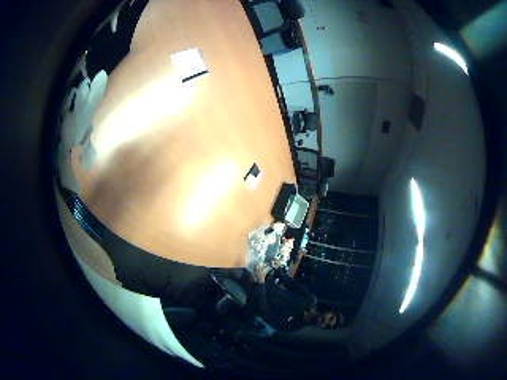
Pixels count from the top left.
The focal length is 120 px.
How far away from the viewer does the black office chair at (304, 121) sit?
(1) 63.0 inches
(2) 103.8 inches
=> (2)
